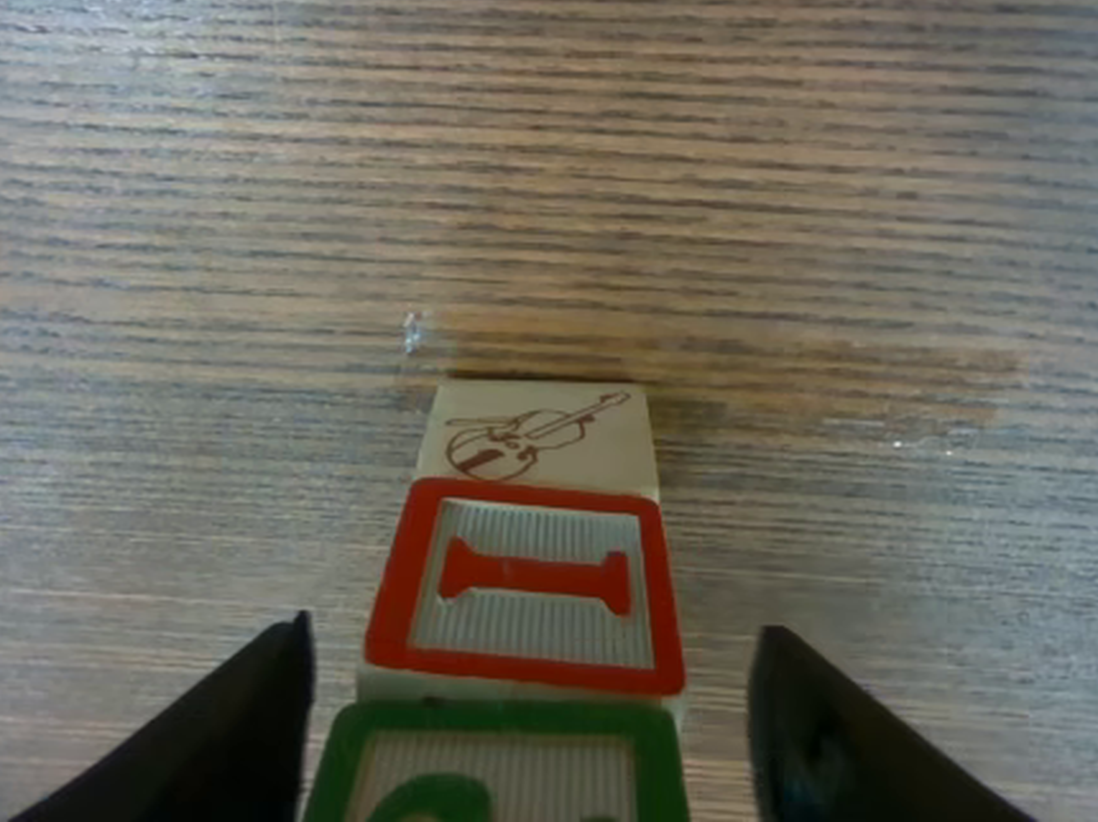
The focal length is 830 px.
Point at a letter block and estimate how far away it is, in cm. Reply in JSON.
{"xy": [445, 762], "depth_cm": 6.7}
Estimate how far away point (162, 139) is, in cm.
11.3
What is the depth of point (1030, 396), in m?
0.124
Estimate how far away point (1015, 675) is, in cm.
14.9
